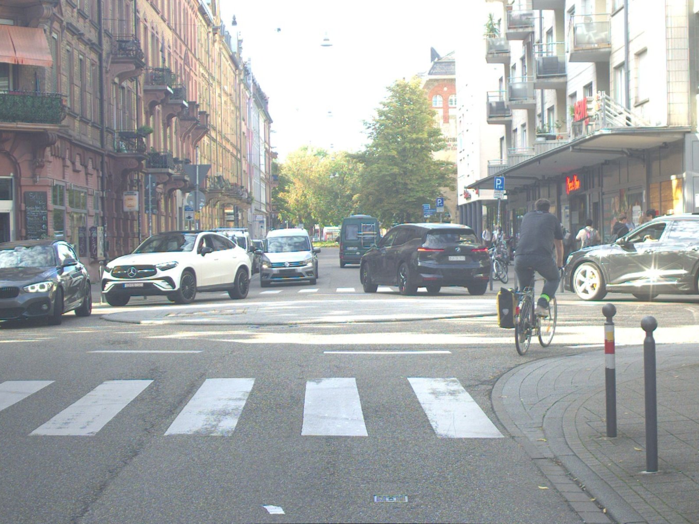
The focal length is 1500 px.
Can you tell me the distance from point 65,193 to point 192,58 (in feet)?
122

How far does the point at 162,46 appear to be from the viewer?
66.4m

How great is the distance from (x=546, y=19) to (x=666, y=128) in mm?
23510

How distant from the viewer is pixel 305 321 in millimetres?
22947

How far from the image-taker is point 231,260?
112ft

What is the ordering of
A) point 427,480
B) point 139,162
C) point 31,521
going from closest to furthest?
point 31,521 < point 427,480 < point 139,162

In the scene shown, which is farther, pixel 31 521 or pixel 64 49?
pixel 64 49

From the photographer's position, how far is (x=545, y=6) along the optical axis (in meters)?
59.8

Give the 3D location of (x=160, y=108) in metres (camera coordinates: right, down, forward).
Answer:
(-8.21, -6.63, 64.88)

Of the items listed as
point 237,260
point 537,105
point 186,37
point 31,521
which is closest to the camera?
point 31,521

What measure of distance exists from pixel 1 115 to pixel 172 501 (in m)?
32.9

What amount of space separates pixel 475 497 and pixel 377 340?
36.2 ft

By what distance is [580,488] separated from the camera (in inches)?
354

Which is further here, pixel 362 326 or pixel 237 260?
pixel 237 260

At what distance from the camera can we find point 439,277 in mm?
33253

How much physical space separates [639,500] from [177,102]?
59.6 metres

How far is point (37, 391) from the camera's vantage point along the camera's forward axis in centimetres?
1395

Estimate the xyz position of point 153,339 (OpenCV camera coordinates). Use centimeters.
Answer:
(-266, 104, 2037)

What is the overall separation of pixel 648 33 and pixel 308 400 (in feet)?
89.3

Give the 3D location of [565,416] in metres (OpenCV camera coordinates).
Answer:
(1.74, 1.24, 12.06)

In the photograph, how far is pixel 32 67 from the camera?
4144 centimetres

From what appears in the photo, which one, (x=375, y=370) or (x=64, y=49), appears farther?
(x=64, y=49)

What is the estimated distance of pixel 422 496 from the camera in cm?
871
